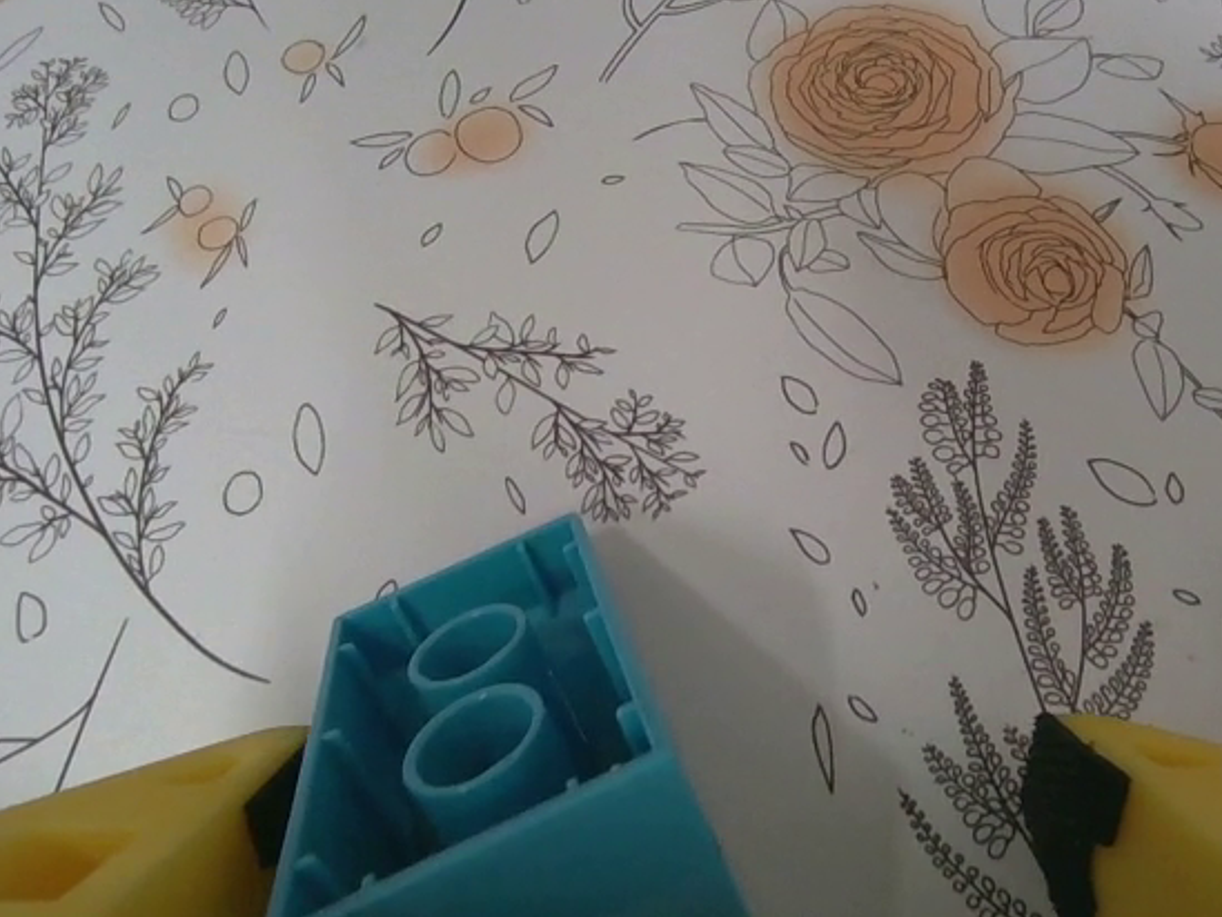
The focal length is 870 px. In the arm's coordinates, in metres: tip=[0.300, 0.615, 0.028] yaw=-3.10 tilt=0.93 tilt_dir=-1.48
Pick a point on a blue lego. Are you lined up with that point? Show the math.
Blue lego: pixel (513, 789)
Going straight down, the gripper lands at: (685, 762)
Offset right in the picture ≈ -0.013 m
Offset up in the picture ≈ -0.004 m
Picture right, in the arm's axes = (cos(yaw), sin(yaw)) = (cos(-3.10), sin(-3.10)) = (-0.999, -0.042)
Picture up, in the arm's axes = (-sin(yaw), cos(yaw)) = (0.042, -0.999)
Move = offset right × picture right + offset up × picture up = -0.013 × (-0.999, -0.042) + (-0.004) × (0.042, -0.999) = (0.013, 0.005) m
New position = tip + move = (0.300, 0.615) + (0.013, 0.005) = (0.313, 0.620) m
Distance to move = √(0.013² + 0.005²) = 0.014 m
Lined up (within 0.02 m)? 0.014 < 0.02, so yes
